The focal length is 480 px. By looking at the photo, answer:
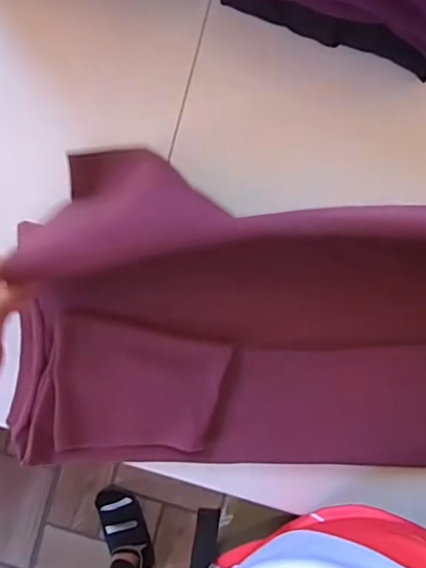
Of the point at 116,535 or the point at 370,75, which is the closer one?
the point at 370,75

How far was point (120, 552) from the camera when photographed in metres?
1.24

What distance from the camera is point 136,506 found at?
1292 millimetres

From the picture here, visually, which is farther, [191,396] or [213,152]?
[213,152]

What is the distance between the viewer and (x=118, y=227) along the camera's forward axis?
490mm

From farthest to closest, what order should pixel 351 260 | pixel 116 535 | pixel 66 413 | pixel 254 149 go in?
1. pixel 116 535
2. pixel 254 149
3. pixel 66 413
4. pixel 351 260

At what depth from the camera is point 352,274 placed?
1.546 ft

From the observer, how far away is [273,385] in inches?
19.67

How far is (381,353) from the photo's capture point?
0.47 meters

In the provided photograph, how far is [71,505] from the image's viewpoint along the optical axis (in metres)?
1.35

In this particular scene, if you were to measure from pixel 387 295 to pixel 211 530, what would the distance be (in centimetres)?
32.4

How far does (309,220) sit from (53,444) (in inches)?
14.13

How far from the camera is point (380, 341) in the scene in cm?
47.0

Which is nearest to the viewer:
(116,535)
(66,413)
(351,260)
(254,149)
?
(351,260)

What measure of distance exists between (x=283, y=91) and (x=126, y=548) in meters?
1.16

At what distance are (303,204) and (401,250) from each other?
20.4 centimetres

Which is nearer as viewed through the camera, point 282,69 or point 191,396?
point 191,396

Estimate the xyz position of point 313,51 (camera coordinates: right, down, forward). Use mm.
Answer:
(125, -280, 565)

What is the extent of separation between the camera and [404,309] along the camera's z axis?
45.6 centimetres

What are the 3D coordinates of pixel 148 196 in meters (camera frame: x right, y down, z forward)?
(-0.060, -0.087, 0.486)

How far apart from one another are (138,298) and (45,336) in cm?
12.1

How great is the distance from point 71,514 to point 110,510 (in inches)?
5.20

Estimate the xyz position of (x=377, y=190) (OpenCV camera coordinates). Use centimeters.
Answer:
(21.0, -11.9, 58.1)
